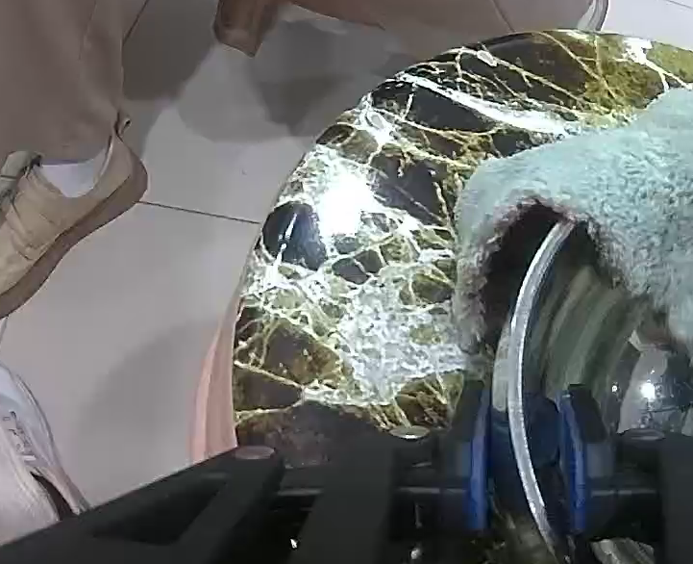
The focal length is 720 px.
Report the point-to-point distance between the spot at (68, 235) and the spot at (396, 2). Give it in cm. 44.8 cm
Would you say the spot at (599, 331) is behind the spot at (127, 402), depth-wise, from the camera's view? no
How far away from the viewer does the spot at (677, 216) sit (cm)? 13.6 cm
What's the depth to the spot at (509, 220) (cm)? 13.9 cm
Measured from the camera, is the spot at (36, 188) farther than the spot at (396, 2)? yes
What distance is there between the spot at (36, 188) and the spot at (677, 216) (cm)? 72.0 cm
